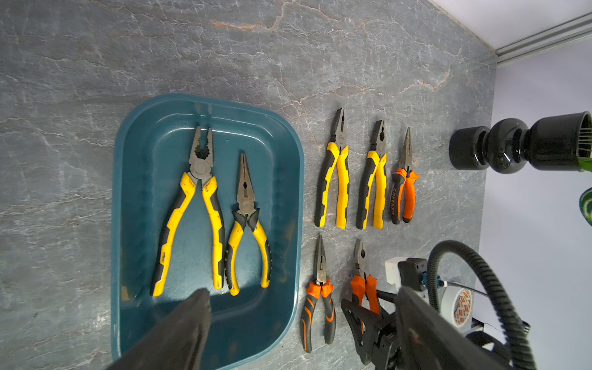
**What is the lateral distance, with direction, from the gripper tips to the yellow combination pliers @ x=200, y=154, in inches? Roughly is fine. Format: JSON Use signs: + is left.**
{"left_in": 4}

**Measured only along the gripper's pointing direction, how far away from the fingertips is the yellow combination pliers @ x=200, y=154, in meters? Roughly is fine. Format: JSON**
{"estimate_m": 0.16}

